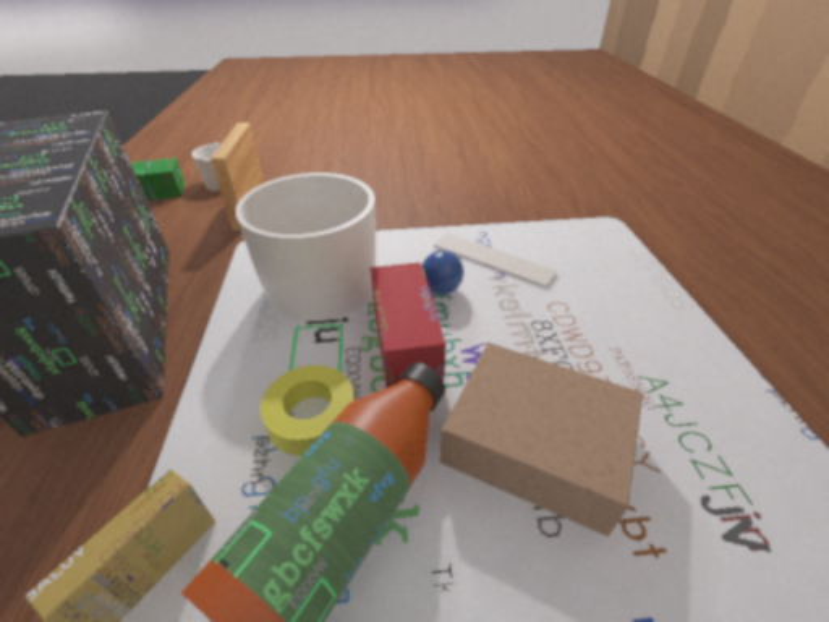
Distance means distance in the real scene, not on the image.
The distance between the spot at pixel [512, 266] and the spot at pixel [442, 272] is 9 cm.
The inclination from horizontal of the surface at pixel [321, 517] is 22 degrees.
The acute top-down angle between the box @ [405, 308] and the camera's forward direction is 9 degrees.
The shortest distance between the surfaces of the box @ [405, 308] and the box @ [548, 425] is 2 cm.
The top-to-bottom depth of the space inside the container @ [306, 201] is 8 cm.
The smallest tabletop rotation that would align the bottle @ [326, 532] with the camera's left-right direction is 59 degrees.
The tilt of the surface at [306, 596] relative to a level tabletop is 54 degrees.
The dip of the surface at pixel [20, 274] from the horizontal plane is 90 degrees.
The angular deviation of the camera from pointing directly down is 49 degrees.
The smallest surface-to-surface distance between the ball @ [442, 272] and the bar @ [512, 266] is 4 cm.
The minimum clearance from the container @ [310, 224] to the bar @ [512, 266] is 7 cm.
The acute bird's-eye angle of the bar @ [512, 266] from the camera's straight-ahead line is 54 degrees.
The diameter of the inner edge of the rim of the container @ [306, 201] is 10 cm.
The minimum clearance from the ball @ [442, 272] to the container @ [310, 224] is 4 cm.
